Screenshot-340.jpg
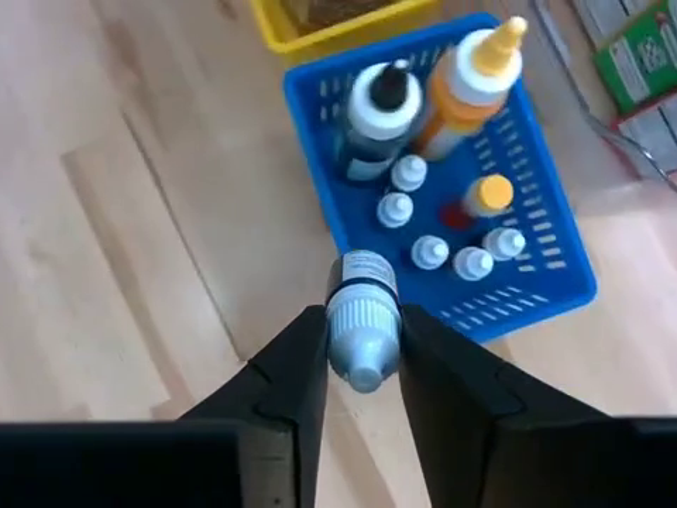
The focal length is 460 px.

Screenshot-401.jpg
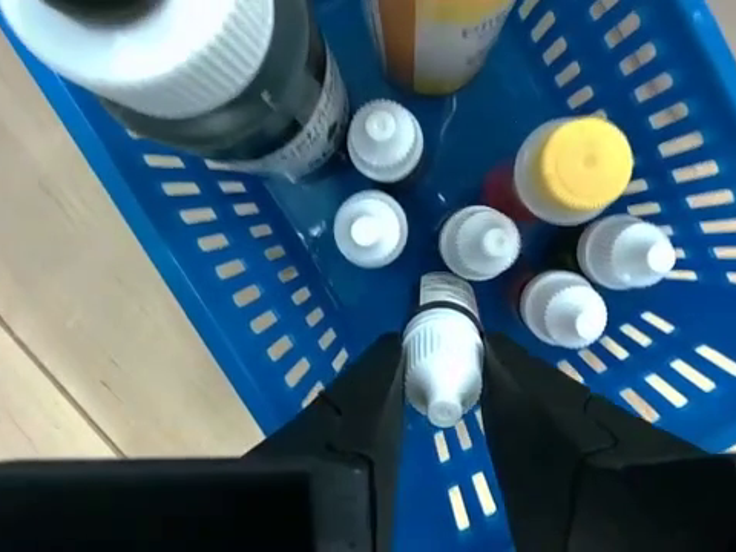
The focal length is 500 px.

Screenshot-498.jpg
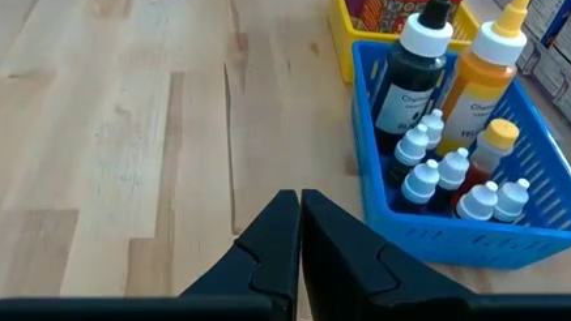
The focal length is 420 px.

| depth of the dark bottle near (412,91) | 262mm. |
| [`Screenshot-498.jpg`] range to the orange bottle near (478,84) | 261mm. |
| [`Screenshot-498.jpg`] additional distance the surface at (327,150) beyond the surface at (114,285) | 87mm. |
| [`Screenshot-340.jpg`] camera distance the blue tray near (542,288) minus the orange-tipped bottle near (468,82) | 60mm. |
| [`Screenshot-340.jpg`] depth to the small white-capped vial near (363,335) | 92mm. |
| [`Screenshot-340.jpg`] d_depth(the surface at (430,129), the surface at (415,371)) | 140mm. |
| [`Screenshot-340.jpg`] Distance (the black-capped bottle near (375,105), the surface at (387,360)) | 117mm. |
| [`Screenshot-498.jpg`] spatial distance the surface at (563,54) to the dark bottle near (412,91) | 186mm. |
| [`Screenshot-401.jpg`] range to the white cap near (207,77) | 60mm. |
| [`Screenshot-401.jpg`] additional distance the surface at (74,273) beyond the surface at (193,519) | 125mm. |
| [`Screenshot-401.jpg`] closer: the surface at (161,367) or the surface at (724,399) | The surface at (724,399). |
